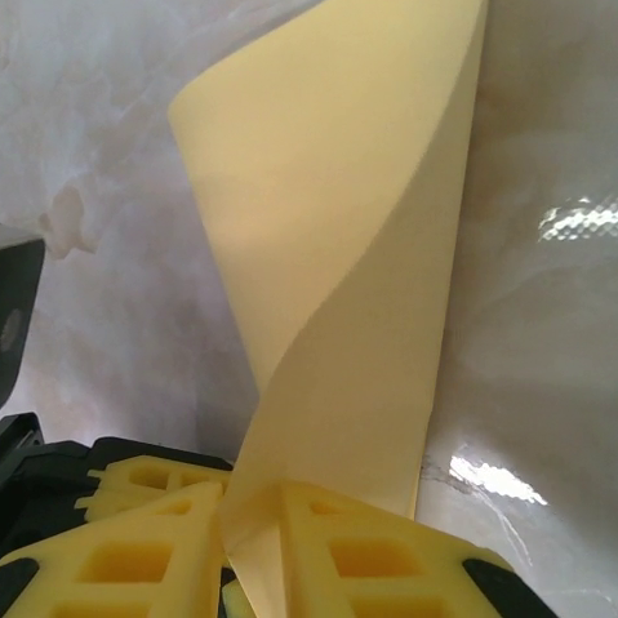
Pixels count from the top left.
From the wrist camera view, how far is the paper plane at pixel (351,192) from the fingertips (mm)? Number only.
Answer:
67
